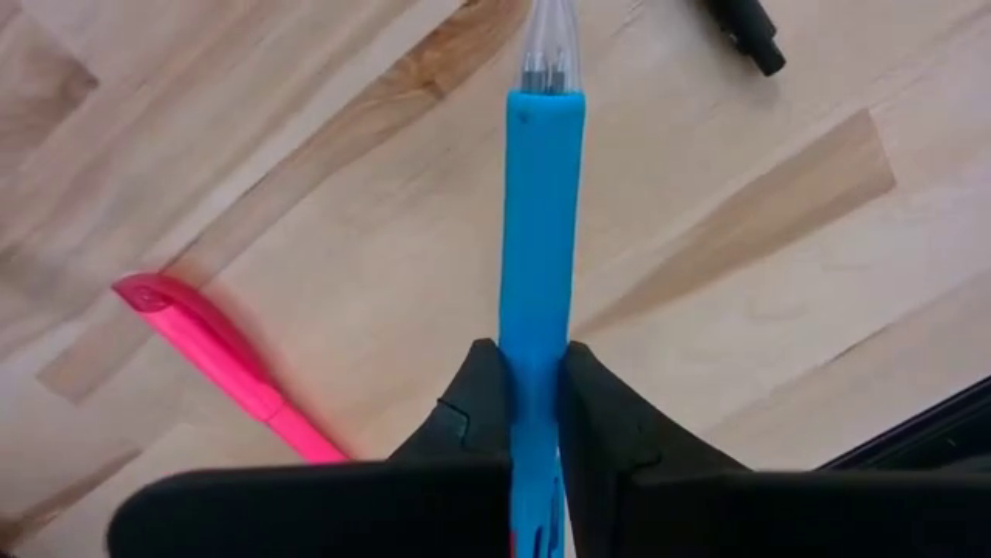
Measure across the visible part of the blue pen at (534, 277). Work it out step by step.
True size ≈ 1.3 cm
Opposite edges: (502, 277), (570, 279)
Size in pixels = √((570 − 502)² + (279 − 277)²) = 68 px
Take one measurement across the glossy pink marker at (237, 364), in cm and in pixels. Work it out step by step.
True size ≈ 1.6 cm
Opposite edges: (219, 385), (252, 348)
Size in pixels = √((252 − 219)² + (385 − 348)²) = 50 px
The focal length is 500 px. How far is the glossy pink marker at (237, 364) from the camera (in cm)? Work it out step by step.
Distance from the camera = focal length × true size ÷ size in pixels = 500 × 1.6 ÷ 50 = 16.0 cm
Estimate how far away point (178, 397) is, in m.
0.175
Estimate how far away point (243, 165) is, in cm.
14.4
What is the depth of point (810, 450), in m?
0.213
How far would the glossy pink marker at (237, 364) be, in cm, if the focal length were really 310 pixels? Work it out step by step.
Distance from the camera = focal length × true size ÷ size in pixels = 310 × 1.6 ÷ 50 = 9.9 cm
